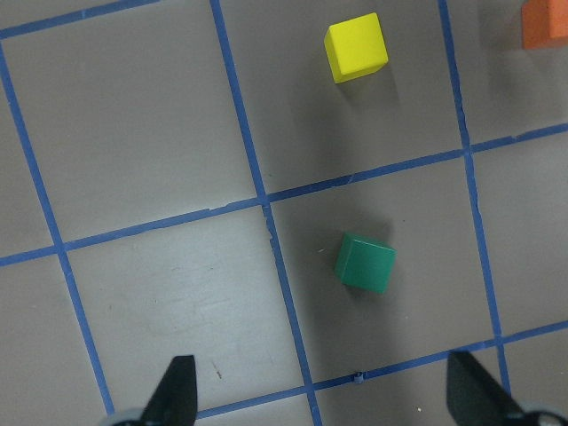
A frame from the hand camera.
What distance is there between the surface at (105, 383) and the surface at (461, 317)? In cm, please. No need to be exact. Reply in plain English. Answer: Somewhere around 44 cm.
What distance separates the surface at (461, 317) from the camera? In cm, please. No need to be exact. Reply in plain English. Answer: About 50 cm.
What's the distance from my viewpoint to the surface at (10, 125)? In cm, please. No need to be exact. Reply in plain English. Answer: It's 45 cm away.
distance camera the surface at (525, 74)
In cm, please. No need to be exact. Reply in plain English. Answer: 47 cm, roughly.
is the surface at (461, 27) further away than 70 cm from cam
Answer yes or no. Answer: no
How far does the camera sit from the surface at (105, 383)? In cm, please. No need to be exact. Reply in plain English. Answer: Roughly 49 cm.
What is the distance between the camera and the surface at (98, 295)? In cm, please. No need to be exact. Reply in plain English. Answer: I'd say 48 cm.
